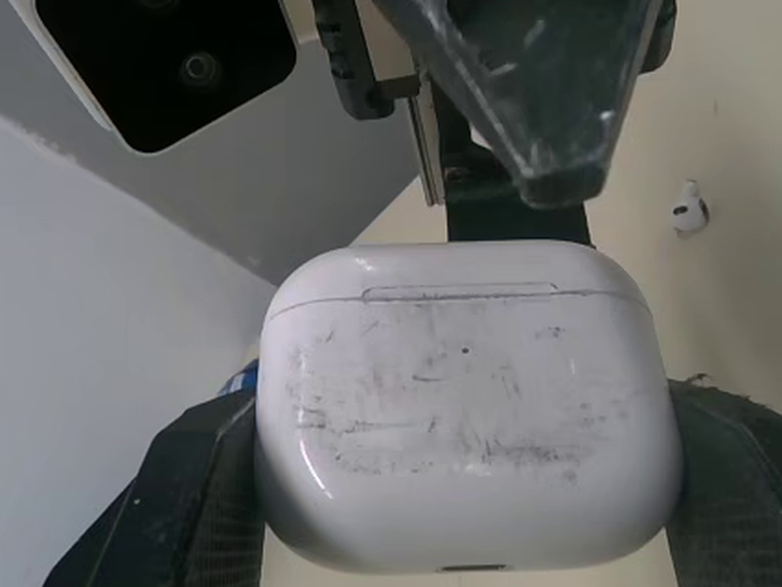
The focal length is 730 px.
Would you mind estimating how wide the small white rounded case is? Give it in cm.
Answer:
5.0 cm wide.
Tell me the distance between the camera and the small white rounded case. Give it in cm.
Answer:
Roughly 8.4 cm from the viewpoint.
